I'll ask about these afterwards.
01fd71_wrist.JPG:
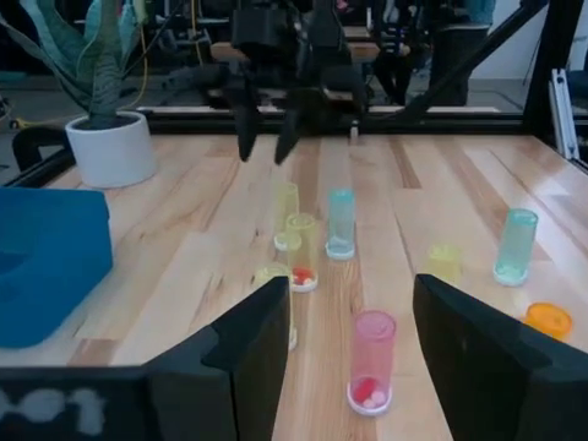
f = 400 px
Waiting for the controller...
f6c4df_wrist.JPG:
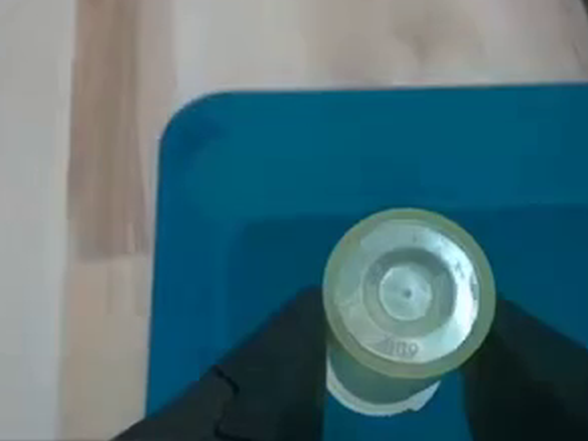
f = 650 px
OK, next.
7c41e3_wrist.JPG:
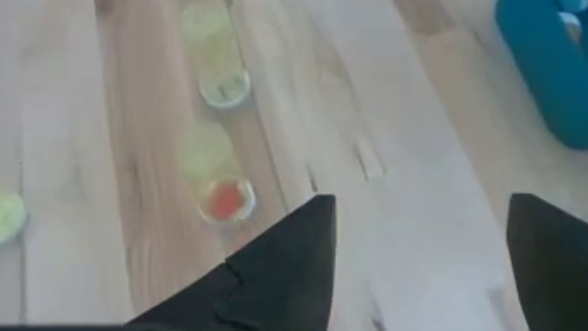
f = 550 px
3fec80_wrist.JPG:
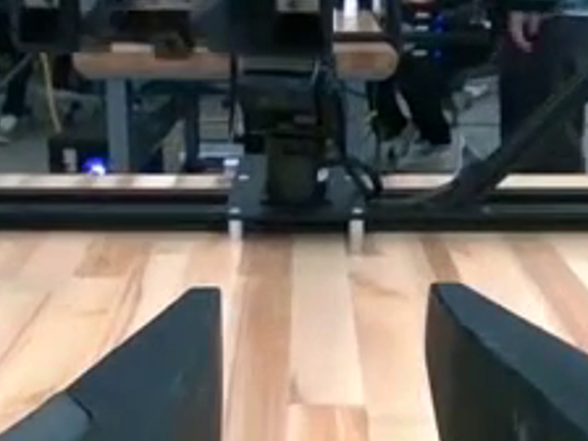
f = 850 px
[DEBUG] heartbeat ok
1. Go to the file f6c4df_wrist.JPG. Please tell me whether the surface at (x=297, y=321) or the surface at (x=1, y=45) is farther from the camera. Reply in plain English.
Ranking the surface at (x=297, y=321) and the surface at (x=1, y=45) by depth, the farther comes out as the surface at (x=1, y=45).
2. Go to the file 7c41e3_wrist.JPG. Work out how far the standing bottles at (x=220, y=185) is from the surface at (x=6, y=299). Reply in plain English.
The direct distance between the standing bottles at (x=220, y=185) and the surface at (x=6, y=299) works out to 10.5 cm.
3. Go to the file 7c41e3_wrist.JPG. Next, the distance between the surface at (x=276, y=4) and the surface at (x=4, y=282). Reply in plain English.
The surface at (x=276, y=4) and the surface at (x=4, y=282) sit about 20.2 cm from each other.
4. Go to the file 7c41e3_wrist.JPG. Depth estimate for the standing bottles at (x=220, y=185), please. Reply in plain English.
The distance from the camera to the standing bottles at (x=220, y=185) is 27.8 cm.
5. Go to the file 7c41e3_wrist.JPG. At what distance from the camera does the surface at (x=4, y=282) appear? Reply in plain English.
From the lens, the surface at (x=4, y=282) is about 27.3 cm away.
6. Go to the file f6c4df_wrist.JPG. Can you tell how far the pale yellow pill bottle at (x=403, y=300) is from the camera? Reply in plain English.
The estimated depth of the pale yellow pill bottle at (x=403, y=300) from the camera is 8.6 cm.
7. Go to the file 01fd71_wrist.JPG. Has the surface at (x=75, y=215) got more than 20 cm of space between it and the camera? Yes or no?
Yes
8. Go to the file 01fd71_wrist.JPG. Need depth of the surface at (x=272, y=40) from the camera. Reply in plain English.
Measured from the camera, the surface at (x=272, y=40) is 36.7 cm away.
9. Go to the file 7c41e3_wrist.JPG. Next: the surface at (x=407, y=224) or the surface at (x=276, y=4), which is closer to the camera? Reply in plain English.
From the camera's viewpoint, the closer of the surface at (x=407, y=224) and the surface at (x=276, y=4) is the surface at (x=407, y=224).
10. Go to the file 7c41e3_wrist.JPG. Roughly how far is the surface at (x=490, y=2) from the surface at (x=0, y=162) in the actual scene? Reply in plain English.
Taking depth into account, the surface at (x=490, y=2) and the surface at (x=0, y=162) are 28.8 cm apart.
